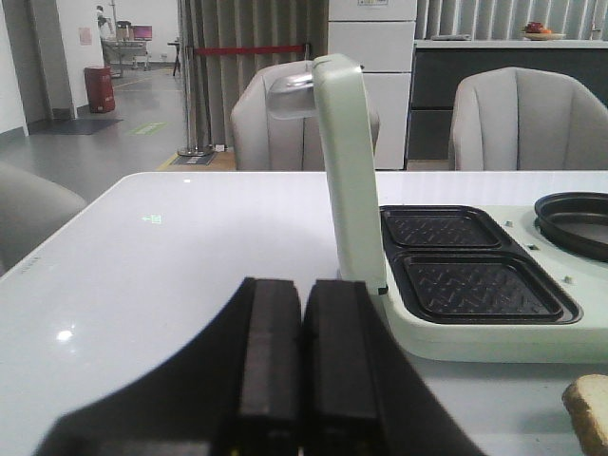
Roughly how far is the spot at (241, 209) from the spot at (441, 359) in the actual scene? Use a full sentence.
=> Going straight from the spot at (241, 209) to the spot at (441, 359) covers 442 mm.
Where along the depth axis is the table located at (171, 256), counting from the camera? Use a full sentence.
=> The estimated depth of the table located at (171, 256) from the camera is 584 mm.
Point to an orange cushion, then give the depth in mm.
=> This photo doesn't show any orange cushion.
